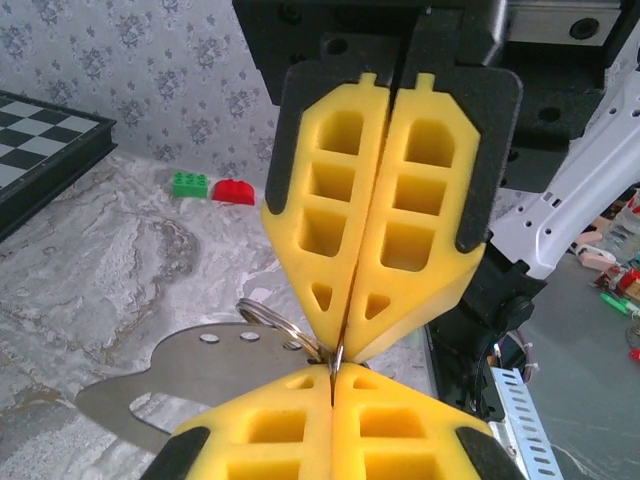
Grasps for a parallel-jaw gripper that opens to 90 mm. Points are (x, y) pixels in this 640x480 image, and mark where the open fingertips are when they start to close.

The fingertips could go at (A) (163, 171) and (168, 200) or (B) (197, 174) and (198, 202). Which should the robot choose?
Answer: B

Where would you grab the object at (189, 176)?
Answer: [[161, 190], [213, 183]]

